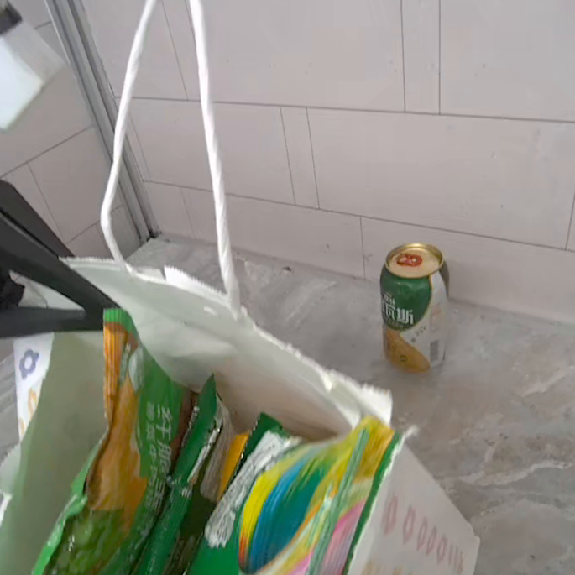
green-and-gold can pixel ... (413,305)
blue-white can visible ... False.
